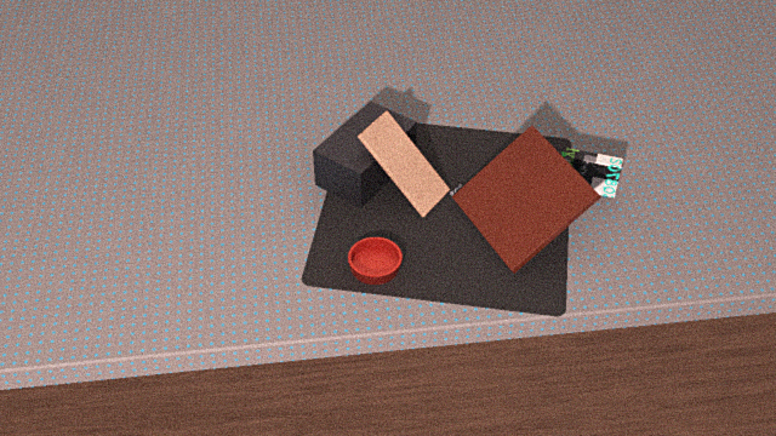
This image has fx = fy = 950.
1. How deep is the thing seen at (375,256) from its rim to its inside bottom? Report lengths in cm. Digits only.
1.1
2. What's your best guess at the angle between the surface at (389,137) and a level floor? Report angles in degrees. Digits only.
40
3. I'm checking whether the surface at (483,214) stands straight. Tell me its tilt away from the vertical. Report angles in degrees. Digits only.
55
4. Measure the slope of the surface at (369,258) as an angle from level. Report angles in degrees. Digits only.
0
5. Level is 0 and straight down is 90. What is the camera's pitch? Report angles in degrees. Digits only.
45
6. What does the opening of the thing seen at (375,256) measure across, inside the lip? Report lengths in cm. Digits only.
4.7
